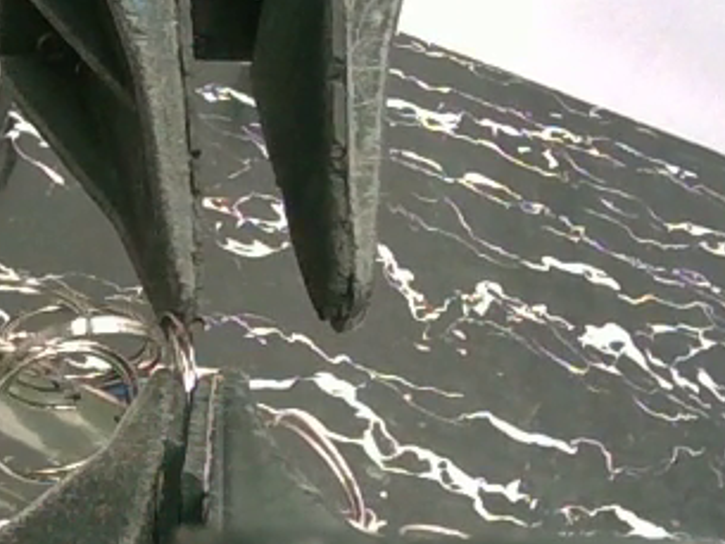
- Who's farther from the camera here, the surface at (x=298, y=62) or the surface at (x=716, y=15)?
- The surface at (x=716, y=15).
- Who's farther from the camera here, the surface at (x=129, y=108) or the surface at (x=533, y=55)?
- The surface at (x=533, y=55).
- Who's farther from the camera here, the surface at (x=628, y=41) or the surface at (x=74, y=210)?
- The surface at (x=628, y=41).
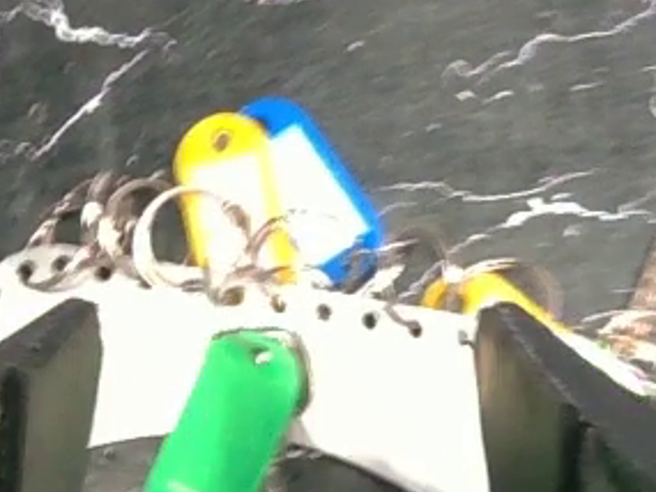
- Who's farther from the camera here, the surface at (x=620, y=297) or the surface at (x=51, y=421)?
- The surface at (x=620, y=297).
